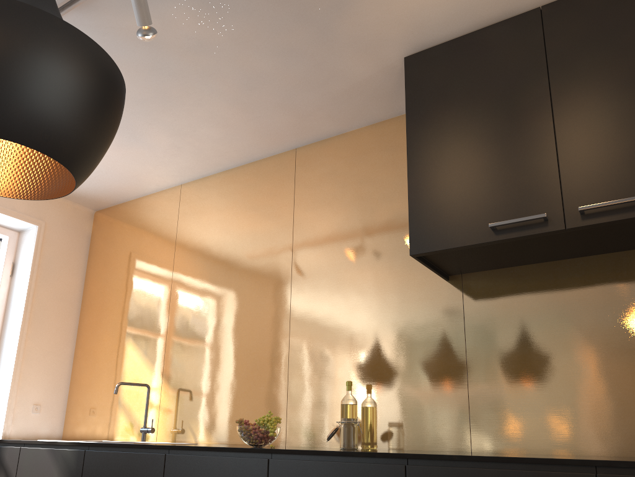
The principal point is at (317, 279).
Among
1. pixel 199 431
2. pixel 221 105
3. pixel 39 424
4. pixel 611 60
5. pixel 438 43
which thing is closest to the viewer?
pixel 611 60

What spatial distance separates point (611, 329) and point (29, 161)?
229cm

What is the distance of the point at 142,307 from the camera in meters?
4.11

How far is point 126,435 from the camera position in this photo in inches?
152

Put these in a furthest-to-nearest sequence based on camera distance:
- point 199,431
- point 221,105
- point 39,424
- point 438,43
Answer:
point 39,424
point 199,431
point 221,105
point 438,43

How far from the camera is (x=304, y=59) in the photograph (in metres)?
2.80

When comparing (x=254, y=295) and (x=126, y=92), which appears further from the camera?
(x=254, y=295)

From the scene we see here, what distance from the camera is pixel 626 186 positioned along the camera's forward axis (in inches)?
80.4

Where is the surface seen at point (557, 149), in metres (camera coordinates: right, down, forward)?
(0.98, -0.53, 2.24)

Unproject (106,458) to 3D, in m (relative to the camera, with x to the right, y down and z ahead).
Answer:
(-1.11, 0.94, 2.88)

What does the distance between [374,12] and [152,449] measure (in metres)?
2.34

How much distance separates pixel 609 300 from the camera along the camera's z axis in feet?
7.91

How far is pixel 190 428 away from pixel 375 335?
1.44 metres

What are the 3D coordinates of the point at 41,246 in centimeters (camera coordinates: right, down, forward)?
(-217, -26, 430)

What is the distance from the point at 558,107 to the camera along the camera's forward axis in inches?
89.0

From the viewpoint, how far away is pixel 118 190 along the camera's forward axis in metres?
4.35

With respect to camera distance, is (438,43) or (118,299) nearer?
(438,43)

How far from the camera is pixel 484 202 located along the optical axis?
2.33 metres

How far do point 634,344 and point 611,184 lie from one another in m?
0.72

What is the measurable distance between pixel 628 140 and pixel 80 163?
1953mm

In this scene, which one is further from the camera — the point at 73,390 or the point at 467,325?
the point at 73,390

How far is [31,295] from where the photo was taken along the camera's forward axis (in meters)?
4.18

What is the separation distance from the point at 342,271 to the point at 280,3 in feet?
4.73
